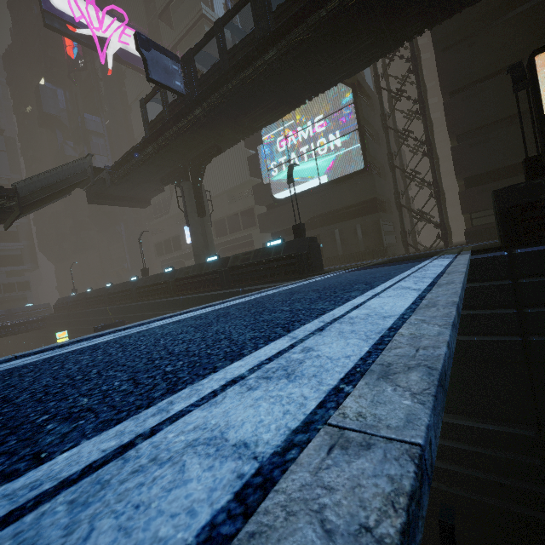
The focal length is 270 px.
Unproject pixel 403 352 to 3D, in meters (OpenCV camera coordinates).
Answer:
(0.64, 0.39, 1.33)

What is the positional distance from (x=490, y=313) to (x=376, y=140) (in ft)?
66.3

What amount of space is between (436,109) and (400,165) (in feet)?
145

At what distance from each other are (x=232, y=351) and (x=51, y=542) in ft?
4.53

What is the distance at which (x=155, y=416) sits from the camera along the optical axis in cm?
116

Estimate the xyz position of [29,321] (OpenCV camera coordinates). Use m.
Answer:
(-34.04, 6.86, 38.16)

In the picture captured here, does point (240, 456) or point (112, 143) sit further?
point (112, 143)

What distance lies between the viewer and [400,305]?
2.68 m

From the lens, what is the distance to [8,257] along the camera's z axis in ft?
221

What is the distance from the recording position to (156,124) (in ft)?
66.2

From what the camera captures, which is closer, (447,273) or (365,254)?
(447,273)

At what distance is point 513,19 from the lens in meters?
15.7

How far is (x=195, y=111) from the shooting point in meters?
17.6

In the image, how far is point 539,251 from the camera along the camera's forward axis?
834 centimetres

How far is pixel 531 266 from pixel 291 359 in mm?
10553

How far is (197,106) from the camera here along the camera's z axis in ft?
57.7

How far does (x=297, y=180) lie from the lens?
81.0 ft

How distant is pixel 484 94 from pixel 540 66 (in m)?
2.51

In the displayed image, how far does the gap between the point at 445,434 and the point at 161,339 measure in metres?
12.1

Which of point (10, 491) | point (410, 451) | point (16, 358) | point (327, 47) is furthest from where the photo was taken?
point (327, 47)

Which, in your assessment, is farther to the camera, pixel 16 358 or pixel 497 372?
pixel 497 372

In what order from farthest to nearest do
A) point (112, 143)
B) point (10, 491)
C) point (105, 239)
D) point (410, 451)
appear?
point (105, 239) > point (112, 143) > point (10, 491) > point (410, 451)

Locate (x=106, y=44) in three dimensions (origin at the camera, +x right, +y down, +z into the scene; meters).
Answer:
(-22.55, -30.85, 36.91)
